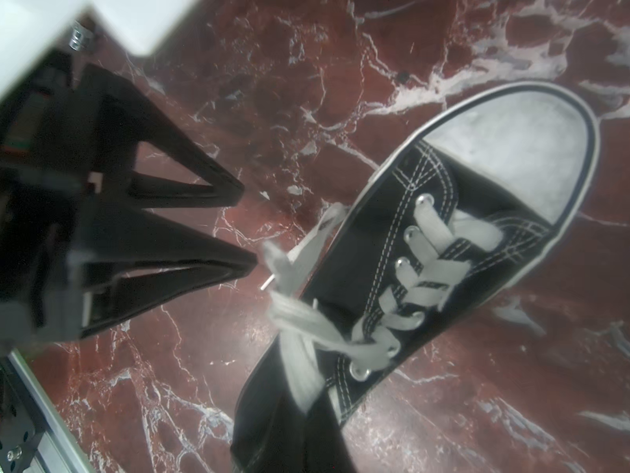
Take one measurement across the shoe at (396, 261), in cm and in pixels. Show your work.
Actual size: about 24.8 cm
Opposite edges: (233, 439), (557, 86)
Apparent size = sqrt((557 - 233)^2 + (439 - 86)^2) = 479 px
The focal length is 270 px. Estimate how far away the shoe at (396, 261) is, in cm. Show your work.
Distance from the camera = focal length * actual size / apparent size = 270 * 24.8 / 479 = 14.0 cm
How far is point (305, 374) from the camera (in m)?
0.087
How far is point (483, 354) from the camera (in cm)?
15.4
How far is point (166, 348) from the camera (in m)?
0.240
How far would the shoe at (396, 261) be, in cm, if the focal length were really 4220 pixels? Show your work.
Distance from the camera = focal length * actual size / apparent size = 4220 * 24.8 / 479 = 218.5 cm
